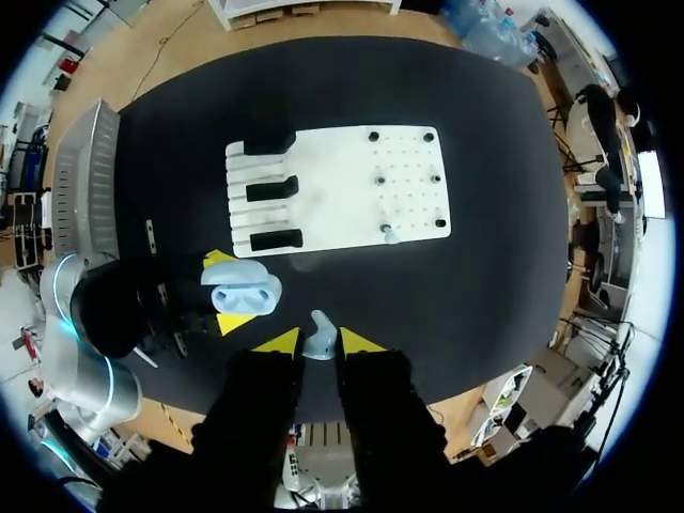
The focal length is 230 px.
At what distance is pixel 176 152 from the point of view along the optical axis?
26.8 centimetres

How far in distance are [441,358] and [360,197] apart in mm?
296

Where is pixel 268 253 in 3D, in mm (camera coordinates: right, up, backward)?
(-78, -6, -288)

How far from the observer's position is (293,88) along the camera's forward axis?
0.854ft

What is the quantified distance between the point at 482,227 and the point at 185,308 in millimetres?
388

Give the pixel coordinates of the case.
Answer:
(243, 290)

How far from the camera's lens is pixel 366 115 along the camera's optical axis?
26.7 centimetres

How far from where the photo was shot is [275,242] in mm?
261

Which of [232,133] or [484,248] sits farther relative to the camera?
[484,248]

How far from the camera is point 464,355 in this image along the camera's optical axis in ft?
1.04

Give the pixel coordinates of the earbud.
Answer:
(319, 337)

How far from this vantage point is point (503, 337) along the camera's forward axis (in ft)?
1.03

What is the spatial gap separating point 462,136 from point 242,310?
1.194ft

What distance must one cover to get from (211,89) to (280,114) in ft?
0.46

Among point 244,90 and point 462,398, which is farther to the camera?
point 462,398

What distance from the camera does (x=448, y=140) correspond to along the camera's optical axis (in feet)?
0.89

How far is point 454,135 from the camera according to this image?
270mm

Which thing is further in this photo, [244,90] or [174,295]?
[244,90]

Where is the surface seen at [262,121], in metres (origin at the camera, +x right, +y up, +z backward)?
(-0.091, 0.177, -0.267)
